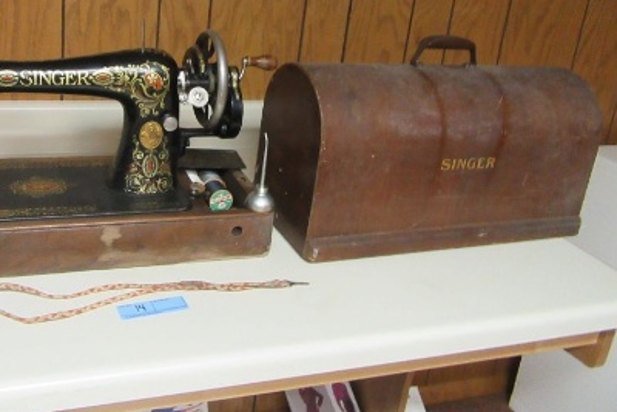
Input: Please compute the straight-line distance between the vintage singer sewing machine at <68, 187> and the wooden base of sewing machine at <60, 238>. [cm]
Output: 10.4 cm
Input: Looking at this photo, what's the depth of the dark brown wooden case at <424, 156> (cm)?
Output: 110.5 cm
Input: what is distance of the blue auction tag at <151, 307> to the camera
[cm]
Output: 97.0 cm
